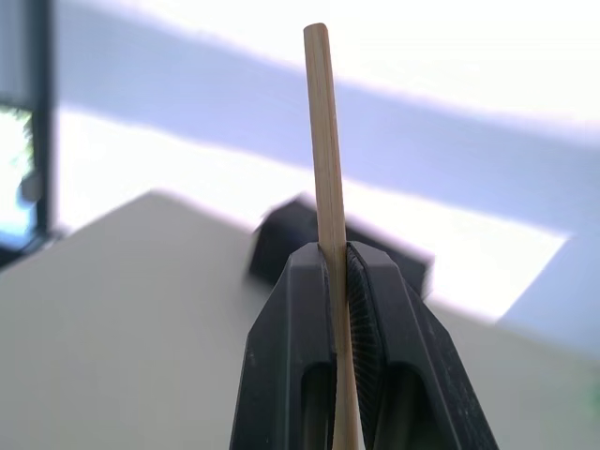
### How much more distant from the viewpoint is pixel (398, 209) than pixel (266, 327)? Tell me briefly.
Roughly 73.2 centimetres.

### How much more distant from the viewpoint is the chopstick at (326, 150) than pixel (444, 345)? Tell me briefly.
Roughly 3.5 centimetres.

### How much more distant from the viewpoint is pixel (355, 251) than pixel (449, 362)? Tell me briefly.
Roughly 2.9 centimetres.

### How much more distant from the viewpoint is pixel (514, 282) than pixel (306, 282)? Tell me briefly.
Roughly 74.8 centimetres.

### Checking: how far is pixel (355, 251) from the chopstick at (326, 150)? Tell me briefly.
Best guess: 2.8 centimetres.

